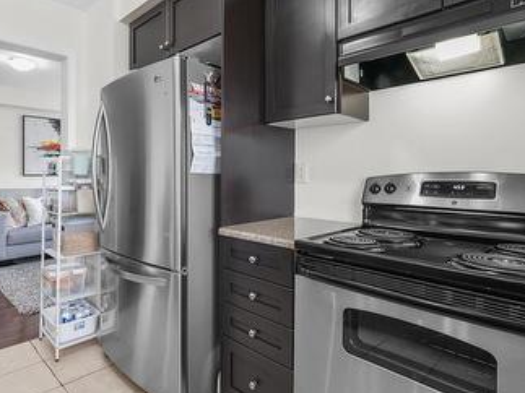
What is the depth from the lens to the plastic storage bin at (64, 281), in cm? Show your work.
Opposite edges: (42, 281), (93, 277)
Actual size parallel to the image plane ≈ 35.8 cm
Apparent size = sqrt((93 - 42)^2 + (281 - 277)^2) = 51 px
Focal length ≈ 340 px
Distance = focal length * actual size / apparent size = 340 * 35.8 / 51 = 238.7 cm
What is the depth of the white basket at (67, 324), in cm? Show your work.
Opposite edges: (41, 324), (100, 324)
Actual size parallel to the image plane ≈ 39.4 cm
Apparent size = 100 - 41 = 59 px
Distance = focal length * actual size / apparent size = 340 * 39.4 / 59 = 227.1 cm
